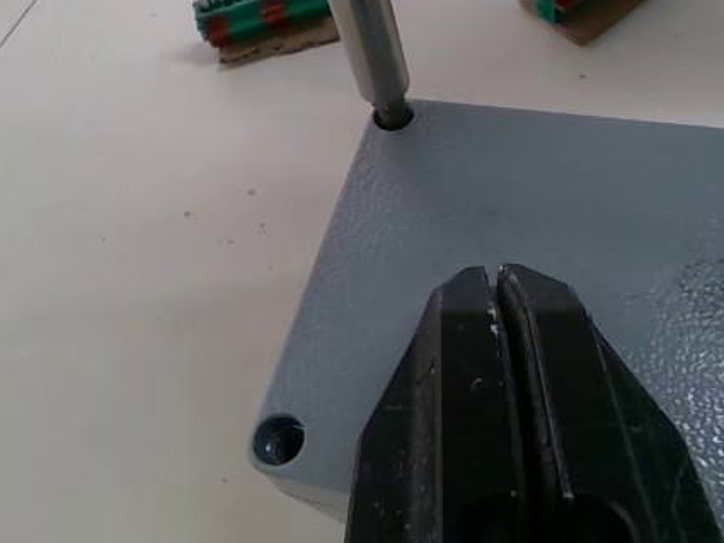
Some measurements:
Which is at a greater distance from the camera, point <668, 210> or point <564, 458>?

point <668, 210>

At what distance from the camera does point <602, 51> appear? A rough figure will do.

206 mm

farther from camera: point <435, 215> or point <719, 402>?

point <435, 215>

